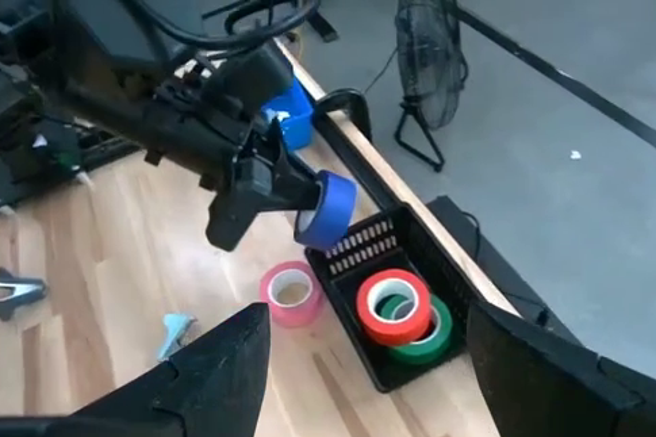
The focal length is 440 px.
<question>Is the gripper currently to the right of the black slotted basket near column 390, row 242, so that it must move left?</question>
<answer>No.</answer>
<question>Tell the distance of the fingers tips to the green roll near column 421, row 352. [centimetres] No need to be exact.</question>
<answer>About 27 cm.</answer>
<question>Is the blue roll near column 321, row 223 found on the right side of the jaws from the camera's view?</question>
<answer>No.</answer>
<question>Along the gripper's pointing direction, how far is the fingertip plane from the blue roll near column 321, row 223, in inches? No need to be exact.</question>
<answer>About 8 in.</answer>
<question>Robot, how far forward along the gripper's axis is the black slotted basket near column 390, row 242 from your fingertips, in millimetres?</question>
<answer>About 325 mm.</answer>
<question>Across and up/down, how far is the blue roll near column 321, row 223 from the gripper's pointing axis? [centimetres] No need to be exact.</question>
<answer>2 cm to the left / 5 cm down.</answer>
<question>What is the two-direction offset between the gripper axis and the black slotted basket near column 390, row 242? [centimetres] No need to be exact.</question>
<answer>5 cm to the right / 10 cm down.</answer>
